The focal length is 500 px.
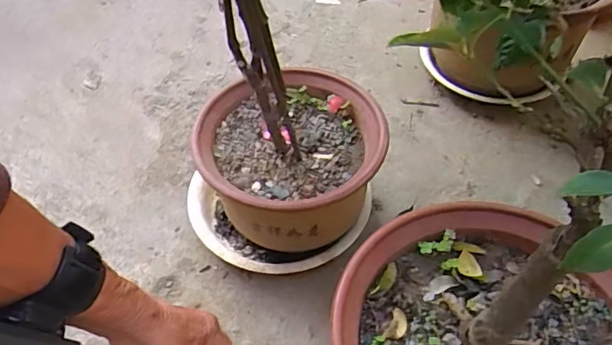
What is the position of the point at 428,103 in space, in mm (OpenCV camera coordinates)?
(227, -129, 931)

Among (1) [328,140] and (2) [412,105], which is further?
(2) [412,105]

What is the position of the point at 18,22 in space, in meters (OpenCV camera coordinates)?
(-0.643, -0.334, 1.120)

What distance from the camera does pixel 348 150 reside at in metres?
0.659

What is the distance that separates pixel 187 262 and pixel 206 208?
0.085 metres

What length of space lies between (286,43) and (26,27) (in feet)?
1.900

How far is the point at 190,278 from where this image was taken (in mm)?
709

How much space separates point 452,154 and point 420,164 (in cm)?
5.7

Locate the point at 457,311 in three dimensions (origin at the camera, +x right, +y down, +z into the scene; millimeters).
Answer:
(143, 131, 471)

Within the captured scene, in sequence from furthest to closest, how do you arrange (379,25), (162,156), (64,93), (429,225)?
(379,25)
(64,93)
(162,156)
(429,225)

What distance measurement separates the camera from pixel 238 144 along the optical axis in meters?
0.662

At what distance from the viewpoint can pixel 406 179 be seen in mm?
819

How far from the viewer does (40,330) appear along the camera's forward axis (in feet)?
1.046

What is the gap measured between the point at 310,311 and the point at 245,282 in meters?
0.103

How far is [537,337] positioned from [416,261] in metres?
0.127

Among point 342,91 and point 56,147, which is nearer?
point 342,91

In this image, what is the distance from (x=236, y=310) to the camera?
0.678 meters

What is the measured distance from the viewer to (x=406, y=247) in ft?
1.660

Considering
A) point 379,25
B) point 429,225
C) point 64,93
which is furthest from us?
point 379,25

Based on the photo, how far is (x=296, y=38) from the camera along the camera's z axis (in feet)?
3.538

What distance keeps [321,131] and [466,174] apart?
0.282m

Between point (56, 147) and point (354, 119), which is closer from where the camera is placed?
point (354, 119)

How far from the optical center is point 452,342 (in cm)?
45.6
